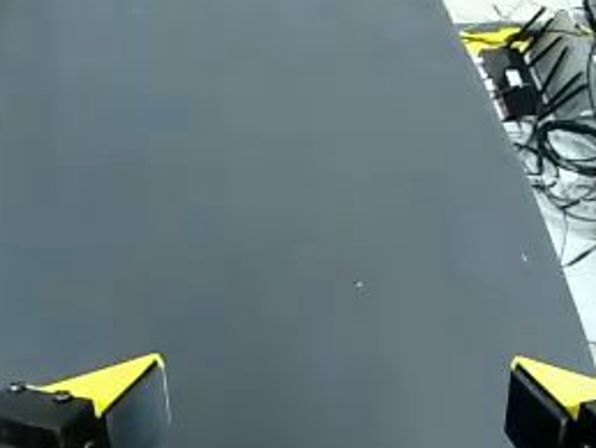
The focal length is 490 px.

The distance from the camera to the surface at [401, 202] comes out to 33.1 centimeters.
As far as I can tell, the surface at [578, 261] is 103.0 centimeters from the camera.
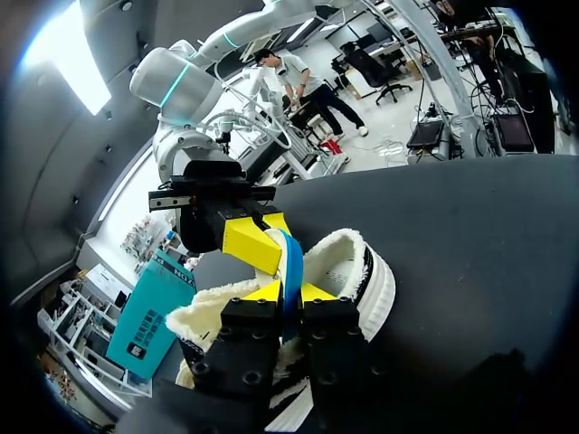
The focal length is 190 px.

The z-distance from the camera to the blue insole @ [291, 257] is 10.0 centimeters.
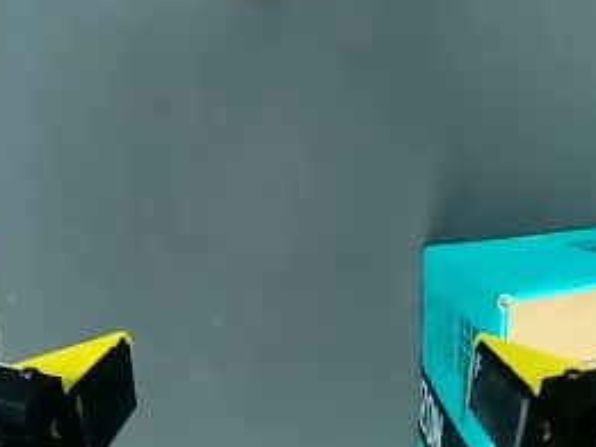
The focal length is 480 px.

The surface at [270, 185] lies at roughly 32.4 centimeters from the camera.
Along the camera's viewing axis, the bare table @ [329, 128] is 31.9 centimeters out.
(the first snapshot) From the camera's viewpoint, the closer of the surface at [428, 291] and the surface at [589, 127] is the surface at [428, 291].
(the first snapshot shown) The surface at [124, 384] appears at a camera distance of 9.7 centimeters.
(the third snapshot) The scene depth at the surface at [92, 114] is 32.0 centimeters.
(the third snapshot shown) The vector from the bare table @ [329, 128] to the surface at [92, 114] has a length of 17.2 centimeters.
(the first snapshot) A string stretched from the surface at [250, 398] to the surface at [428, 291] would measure 13.4 centimeters.
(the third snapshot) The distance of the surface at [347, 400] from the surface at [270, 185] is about 16.9 centimeters.
